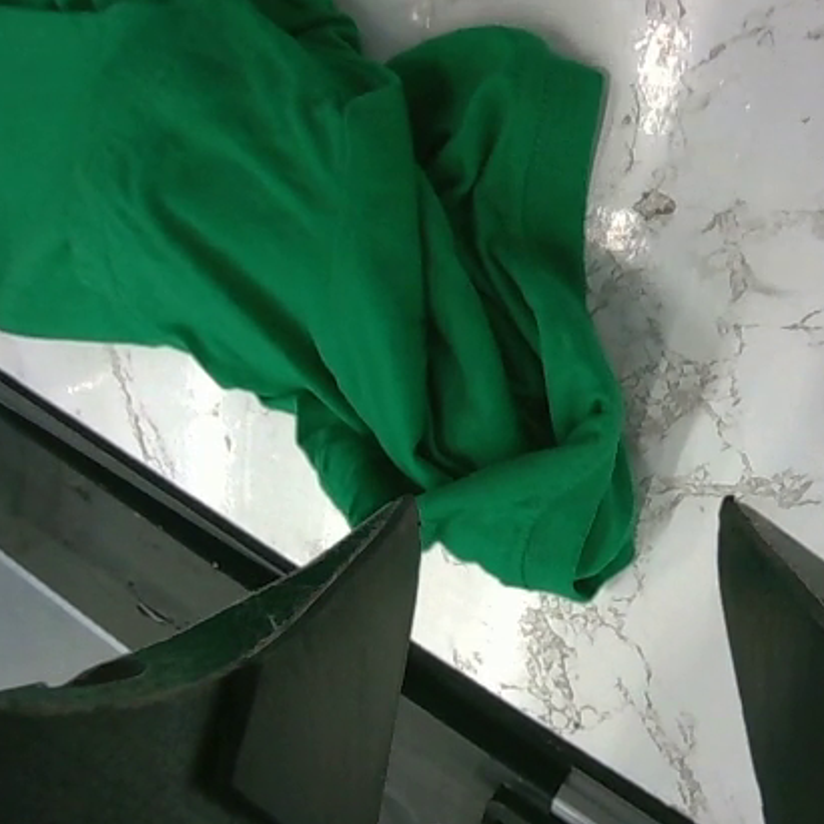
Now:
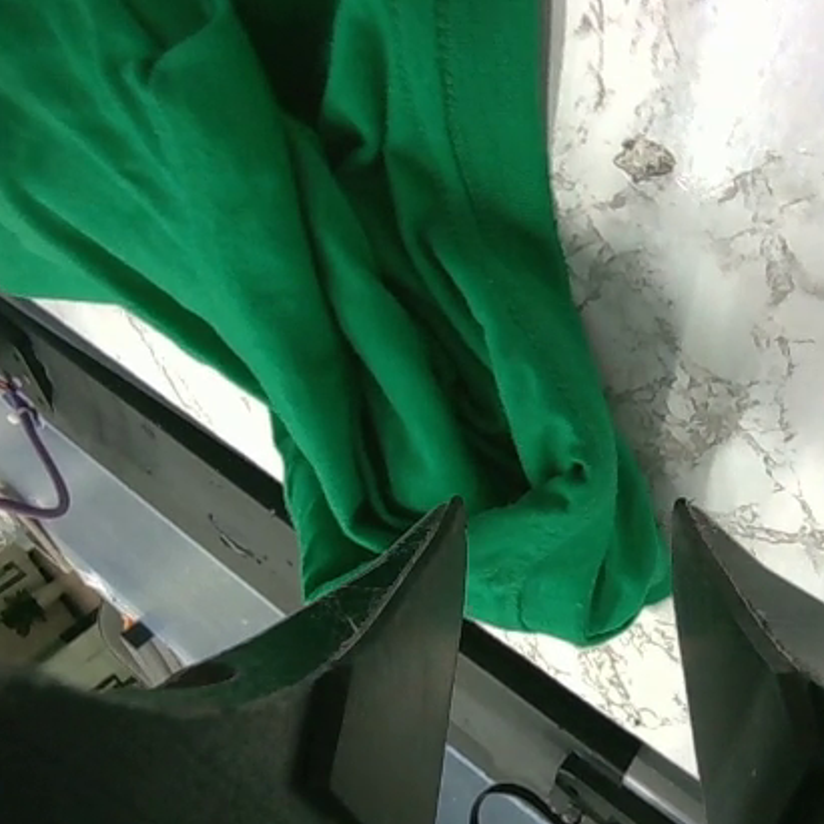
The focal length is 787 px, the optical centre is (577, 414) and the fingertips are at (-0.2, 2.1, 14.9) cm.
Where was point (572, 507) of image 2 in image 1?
[601, 440]
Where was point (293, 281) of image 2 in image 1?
[409, 259]
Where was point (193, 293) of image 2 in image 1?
[308, 277]
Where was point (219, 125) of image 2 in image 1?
[380, 148]
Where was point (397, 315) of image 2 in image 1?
[475, 296]
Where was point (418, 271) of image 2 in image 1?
[487, 272]
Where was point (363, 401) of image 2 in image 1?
[430, 365]
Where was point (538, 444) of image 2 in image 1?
[565, 389]
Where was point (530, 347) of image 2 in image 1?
[568, 321]
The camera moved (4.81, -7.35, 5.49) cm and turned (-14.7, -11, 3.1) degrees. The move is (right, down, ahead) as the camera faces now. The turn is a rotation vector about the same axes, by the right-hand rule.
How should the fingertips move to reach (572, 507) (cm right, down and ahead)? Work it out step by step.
In image 1: (601, 440)
Lens distortion: small
With the camera's turn undone = (601, 440) rotated by (14.7, 11, -3.1) degrees = (754, 227)
Shift in y = 227 − 507 = -280 px
Pixels from centre = 227 − 414 = -187 px
Depth = (focal length × move down − pixels from centre × move ahead) ÷ shift = (787 × (-7.35) − (-187) × 5.49) ÷ (-280) = (-5784.45 − (-1026.63)) ÷ (-280) = -4757.82 ÷ (-280) = 17.0 cm
Right of the camera = (x − centre x) × depth ÷ focal length = (572 − 577) × 17.0 ÷ 787 = -0.1 cm
Down from the camera = (y − centre y) × depth ÷ focal length = (507 − 414) × 17.0 ÷ 787 = 2.0 cm
Offset = (right, down, depth) − fingertips = (-0.1, 2.0, 17.0) − (-0.2, 2.1, 14.9) = (0.1, -0.1, 2.1) cm
Between the fingers? maybe
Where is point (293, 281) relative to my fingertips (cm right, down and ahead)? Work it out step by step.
In image 1: (409, 259)
Lens distortion: small
With the camera's turn undone = (409, 259) rotated by (14.7, 11, -3.1) degrees = (541, 45)
Shift in x = 541 − 293 = 248 px
Pixels from centre = 541 − 577 = -36 px
Depth = (focal length × move right − pixels from centre × move ahead) ÷ shift = (787 × 4.81 − (-36) × 5.49) ÷ 248 = (3785.47 − (-197.64)) ÷ 248 = 3983.11 ÷ 248 = 16.1 cm
Right of the camera = (x − centre x) × depth ÷ focal length = (293 − 577) × 16.1 ÷ 787 = -5.8 cm
Down from the camera = (y − centre y) × depth ÷ focal length = (281 − 414) × 16.1 ÷ 787 = -2.7 cm
Offset = (right, down, depth) − fingertips = (-5.8, -2.7, 16.1) − (-0.2, 2.1, 14.9) = (-5.6, -4.8, 1.2) cm
Between the fingers? no
